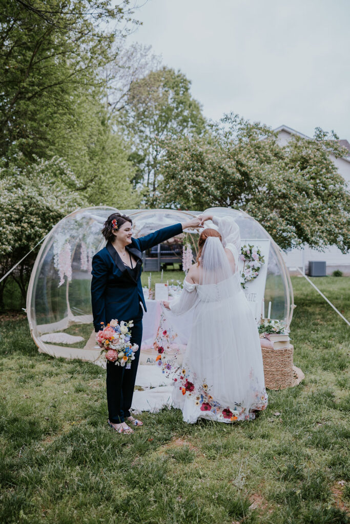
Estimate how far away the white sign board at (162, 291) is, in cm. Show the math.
Opposite edges: (161, 283), (161, 301)
Actual size ≈ 33.2 cm
Size in pixels = 301 - 283 = 18 px
Focal length ≈ 360 px
Depth = focal length * actual size / size in pixels = 360 * 33.2 / 18 = 664.0 cm
